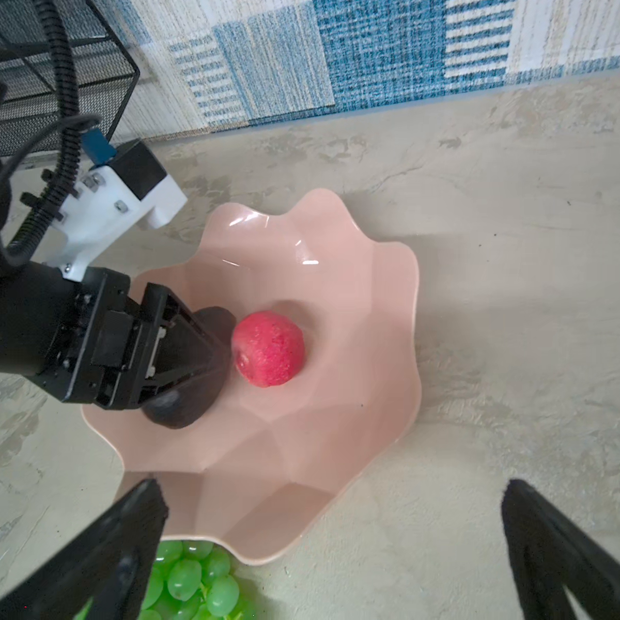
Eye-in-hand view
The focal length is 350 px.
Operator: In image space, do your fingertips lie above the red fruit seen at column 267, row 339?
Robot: No.
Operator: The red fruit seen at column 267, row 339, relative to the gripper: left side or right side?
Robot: Left, that's it.
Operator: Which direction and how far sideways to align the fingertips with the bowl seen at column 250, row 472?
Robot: 5.5 centimeters to the left, approximately.
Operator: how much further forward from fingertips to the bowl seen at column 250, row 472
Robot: 10.7 centimeters ahead.
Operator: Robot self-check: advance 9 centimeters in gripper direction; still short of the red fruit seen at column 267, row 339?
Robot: yes
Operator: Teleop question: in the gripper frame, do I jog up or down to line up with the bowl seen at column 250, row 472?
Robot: To aim directly at the bowl seen at column 250, row 472, the end effector must shift, in its own frame, down.
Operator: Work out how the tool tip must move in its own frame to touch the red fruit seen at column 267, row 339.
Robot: Go 4.5 centimeters to the left, 4.6 centimeters down and 15.4 centimeters forward.
